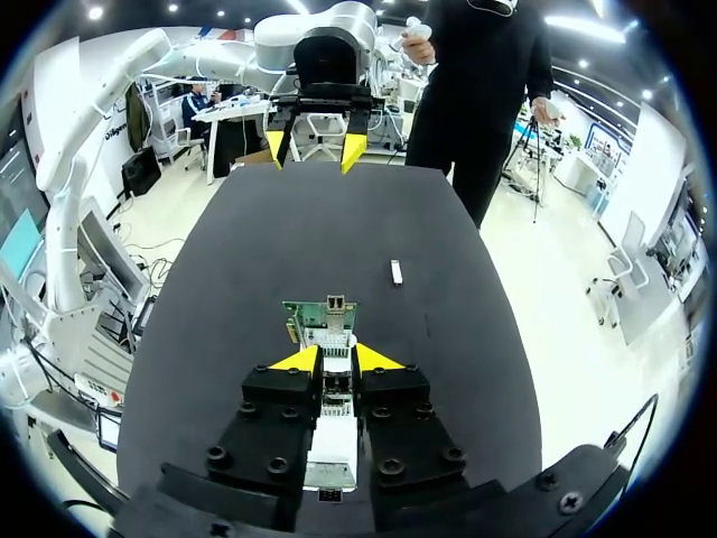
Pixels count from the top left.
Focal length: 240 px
- From this vantage point, how far off is the port at x=332, y=304?
- 0.191 m.
- From this vantage point, how far off is the spot at x=537, y=345?
- 1.037 m.
- From this vantage point, how far off is the spot at x=275, y=280?
- 0.395 m.
- From this vantage point, how far off is the spot at x=486, y=304?
- 0.358 m.
- From this vantage point, how far off is the spot at x=185, y=186?
- 2.136 m.
- From this vantage point, how far off is the spot at x=401, y=305?
- 0.364 m.
- Which of the two, the spot at x=155, y=160 or the spot at x=462, y=262, is further from the camera?
- The spot at x=155, y=160.
- What's the distance between the spot at x=275, y=280 and the port at x=332, y=304?
- 0.232 m.
